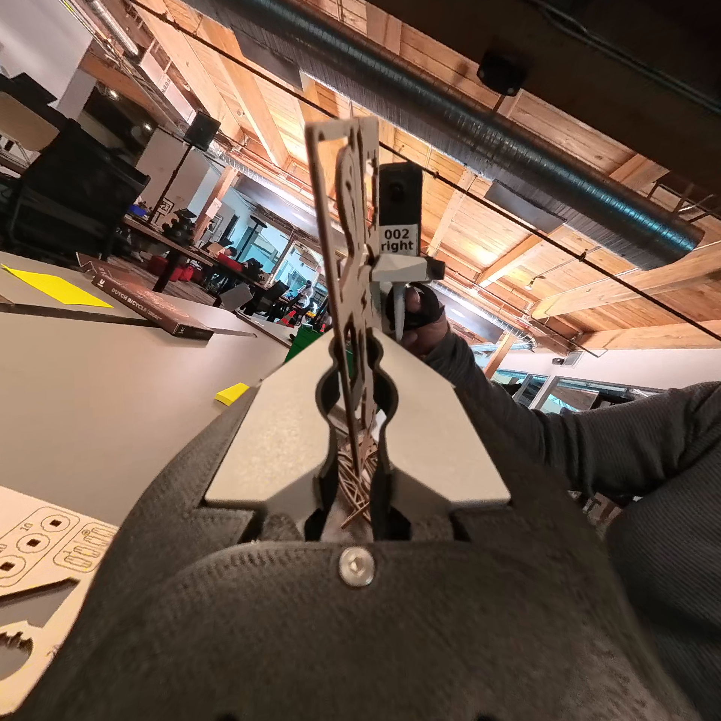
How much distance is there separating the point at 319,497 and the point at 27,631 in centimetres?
11.5

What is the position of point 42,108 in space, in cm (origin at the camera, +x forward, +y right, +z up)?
(172.8, -181.4, 143.9)

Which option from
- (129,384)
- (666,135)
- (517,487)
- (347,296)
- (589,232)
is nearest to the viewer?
(517,487)

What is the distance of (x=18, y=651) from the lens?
0.094 metres

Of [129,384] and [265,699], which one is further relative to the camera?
[129,384]

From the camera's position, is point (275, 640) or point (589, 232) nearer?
point (275, 640)

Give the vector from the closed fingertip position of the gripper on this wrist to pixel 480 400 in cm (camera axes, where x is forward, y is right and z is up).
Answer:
(19.7, 13.9, -6.1)

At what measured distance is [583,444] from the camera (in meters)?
0.365

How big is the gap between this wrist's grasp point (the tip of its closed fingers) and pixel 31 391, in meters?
0.219

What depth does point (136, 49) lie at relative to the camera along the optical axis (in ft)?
14.396

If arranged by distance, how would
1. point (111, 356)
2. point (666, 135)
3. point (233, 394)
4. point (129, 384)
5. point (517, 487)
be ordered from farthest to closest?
1. point (666, 135)
2. point (233, 394)
3. point (111, 356)
4. point (129, 384)
5. point (517, 487)

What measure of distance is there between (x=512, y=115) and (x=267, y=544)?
4.011 metres

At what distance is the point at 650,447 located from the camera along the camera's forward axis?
345mm

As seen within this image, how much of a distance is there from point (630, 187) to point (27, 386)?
146.14 inches

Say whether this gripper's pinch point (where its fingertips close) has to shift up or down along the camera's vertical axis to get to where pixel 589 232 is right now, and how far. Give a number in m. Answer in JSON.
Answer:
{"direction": "up", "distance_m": 1.052}

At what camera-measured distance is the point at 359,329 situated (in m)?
0.137

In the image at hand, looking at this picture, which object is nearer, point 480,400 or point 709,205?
point 480,400

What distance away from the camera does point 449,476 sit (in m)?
0.069

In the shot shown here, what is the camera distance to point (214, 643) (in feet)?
0.138

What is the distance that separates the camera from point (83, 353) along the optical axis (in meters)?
0.271

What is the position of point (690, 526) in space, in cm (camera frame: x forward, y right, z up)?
(28.7, 31.3, -15.7)

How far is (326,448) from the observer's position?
0.075 m

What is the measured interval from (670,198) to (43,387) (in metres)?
4.302

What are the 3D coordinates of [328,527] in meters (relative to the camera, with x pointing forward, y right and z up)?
(0.237, -0.025, -0.131)

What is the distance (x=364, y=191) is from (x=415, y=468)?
116mm

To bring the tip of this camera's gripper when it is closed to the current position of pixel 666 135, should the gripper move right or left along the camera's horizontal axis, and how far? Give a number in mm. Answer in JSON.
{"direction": "right", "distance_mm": 1925}

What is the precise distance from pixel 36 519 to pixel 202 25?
5.754 meters
